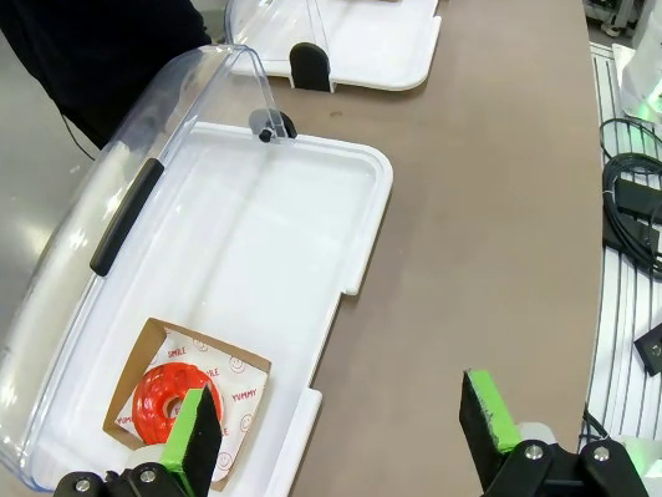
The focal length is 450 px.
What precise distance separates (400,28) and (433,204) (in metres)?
0.330

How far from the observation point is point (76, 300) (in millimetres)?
285

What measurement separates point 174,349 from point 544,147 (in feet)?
1.626

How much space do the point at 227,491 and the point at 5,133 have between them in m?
2.591

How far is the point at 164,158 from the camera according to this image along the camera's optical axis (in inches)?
12.80

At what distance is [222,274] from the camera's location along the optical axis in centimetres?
47.8

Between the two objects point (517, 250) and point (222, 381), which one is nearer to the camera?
point (222, 381)

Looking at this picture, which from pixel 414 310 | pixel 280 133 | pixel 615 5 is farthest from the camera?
pixel 615 5

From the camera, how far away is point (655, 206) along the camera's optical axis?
1.984ft

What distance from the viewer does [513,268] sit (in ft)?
1.478

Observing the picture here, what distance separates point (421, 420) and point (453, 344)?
8.0cm

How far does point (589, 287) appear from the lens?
1.413ft

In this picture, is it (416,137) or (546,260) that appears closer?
(546,260)

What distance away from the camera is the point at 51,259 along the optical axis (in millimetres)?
312

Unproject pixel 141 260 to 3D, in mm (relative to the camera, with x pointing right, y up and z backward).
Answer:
(-223, -14, -498)

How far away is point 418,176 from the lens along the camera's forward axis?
0.516 metres

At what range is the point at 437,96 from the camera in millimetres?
573

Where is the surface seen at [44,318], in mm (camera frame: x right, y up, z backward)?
(-216, -52, -290)

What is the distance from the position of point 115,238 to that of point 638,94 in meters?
0.910

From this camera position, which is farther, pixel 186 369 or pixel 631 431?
pixel 631 431

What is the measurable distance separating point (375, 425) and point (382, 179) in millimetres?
256

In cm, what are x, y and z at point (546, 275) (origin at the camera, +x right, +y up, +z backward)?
(23.0, -2.9, -44.3)

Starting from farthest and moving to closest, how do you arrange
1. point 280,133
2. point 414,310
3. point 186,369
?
point 280,133
point 414,310
point 186,369
